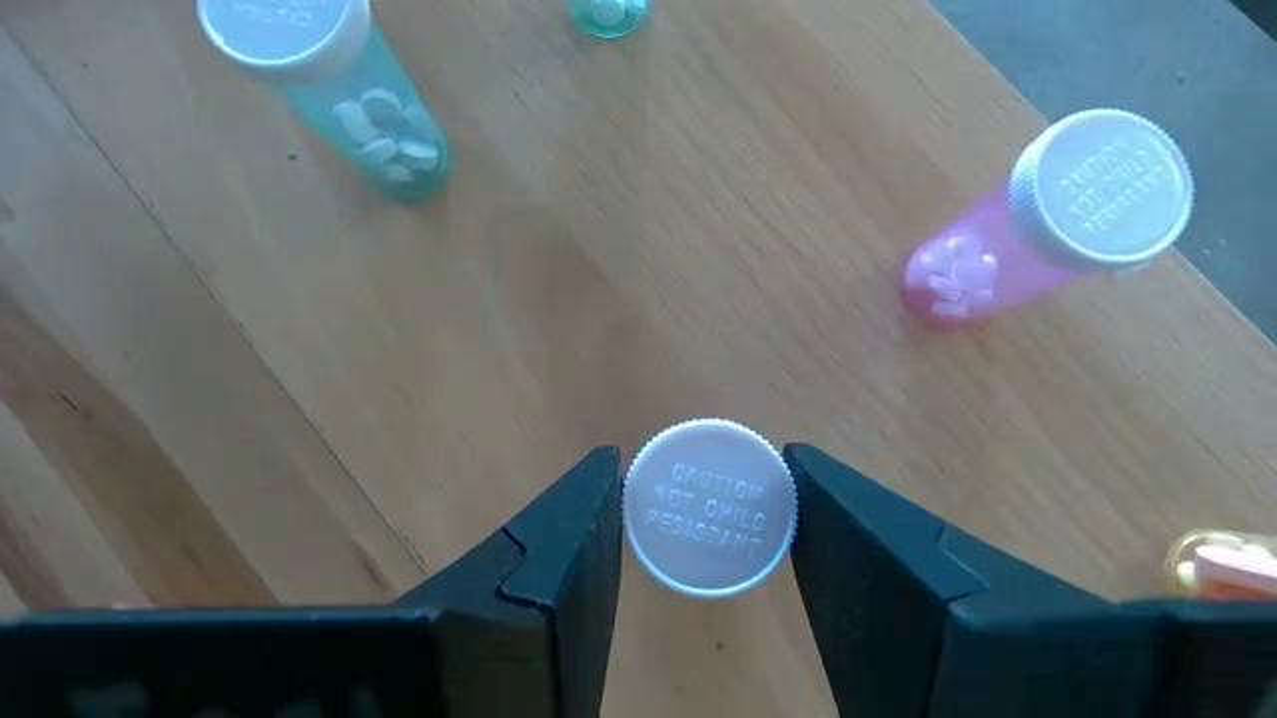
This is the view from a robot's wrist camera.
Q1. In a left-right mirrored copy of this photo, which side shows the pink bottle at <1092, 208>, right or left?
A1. left

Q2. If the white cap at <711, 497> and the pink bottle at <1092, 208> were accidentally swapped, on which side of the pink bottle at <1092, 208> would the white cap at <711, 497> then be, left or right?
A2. right

